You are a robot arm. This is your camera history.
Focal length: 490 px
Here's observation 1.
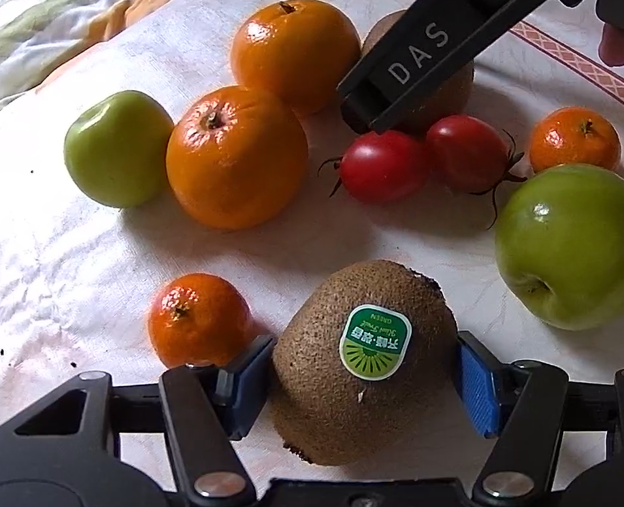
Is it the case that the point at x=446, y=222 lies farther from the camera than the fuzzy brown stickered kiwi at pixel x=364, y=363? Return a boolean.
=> True
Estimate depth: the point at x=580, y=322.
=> Looks like 13.7 centimeters.
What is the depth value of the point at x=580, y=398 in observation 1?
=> Approximately 8.7 centimeters.
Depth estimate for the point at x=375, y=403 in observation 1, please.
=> Depth: 12.2 centimeters.
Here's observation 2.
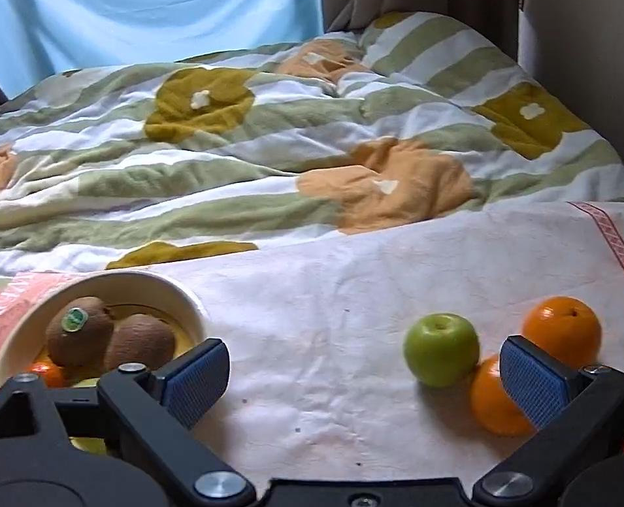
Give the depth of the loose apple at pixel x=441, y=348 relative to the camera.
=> Estimated at 30.7 centimeters.
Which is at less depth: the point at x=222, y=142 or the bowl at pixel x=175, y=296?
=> Pretty sure it's the bowl at pixel x=175, y=296.
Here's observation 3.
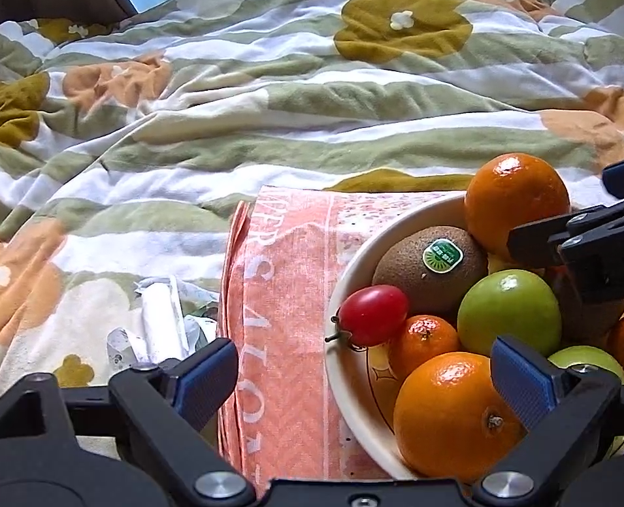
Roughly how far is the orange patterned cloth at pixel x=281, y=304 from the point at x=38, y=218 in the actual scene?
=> Around 58.5 centimeters, point to point.
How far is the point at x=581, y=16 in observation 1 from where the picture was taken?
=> Its depth is about 21.7 centimeters.
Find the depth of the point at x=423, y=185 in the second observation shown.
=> Maybe 76.0 centimeters.
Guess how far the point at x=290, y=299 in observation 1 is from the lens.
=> I'd say 18.4 centimeters.
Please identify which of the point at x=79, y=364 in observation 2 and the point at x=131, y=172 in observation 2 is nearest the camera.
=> Going with the point at x=79, y=364 in observation 2.
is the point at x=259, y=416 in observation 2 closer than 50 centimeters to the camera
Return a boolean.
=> True
